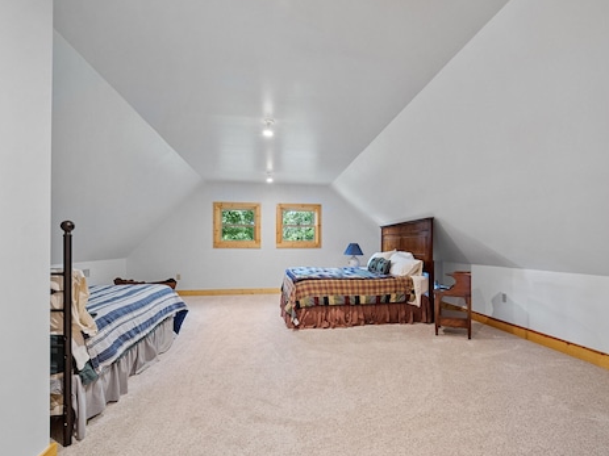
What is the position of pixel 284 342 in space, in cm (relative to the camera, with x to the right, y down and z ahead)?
(-21, 130, 357)

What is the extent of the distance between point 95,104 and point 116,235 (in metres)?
2.86

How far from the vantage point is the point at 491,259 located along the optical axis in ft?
13.4

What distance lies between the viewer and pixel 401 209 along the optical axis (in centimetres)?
517

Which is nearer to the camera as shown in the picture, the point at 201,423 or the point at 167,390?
the point at 201,423

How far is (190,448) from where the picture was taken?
1.66 m

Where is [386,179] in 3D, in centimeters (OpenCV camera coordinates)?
(121, -70, 475)

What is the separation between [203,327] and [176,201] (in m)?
3.02

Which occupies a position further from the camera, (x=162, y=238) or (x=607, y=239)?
(x=162, y=238)

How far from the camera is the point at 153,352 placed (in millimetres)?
2999

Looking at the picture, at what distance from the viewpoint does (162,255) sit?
6794mm

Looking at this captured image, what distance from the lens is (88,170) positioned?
3387 millimetres

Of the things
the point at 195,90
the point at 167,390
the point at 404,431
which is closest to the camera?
the point at 404,431

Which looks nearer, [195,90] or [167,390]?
[167,390]

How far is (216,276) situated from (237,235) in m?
0.99

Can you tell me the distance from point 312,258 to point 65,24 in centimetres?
582

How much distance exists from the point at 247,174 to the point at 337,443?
5.17m

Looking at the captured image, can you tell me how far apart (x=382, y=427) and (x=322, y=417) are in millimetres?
364

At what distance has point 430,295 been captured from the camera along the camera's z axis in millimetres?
4534

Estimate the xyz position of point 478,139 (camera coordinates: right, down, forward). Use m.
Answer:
(1.51, -0.76, 2.78)

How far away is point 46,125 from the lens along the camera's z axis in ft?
4.95

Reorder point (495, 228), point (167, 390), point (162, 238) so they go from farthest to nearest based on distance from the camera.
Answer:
1. point (162, 238)
2. point (495, 228)
3. point (167, 390)

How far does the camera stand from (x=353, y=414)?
1963 millimetres
